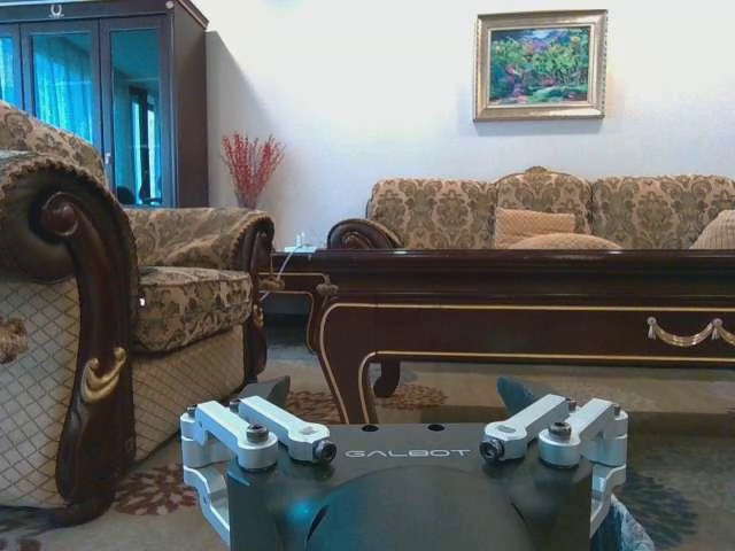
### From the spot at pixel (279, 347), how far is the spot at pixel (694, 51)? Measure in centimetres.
306.6 cm

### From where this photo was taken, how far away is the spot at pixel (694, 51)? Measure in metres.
2.776 m

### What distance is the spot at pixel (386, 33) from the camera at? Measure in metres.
2.990 m

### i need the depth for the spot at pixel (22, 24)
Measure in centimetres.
283.3 cm

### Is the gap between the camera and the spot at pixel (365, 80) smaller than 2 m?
no

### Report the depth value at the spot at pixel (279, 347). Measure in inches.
95.4 in

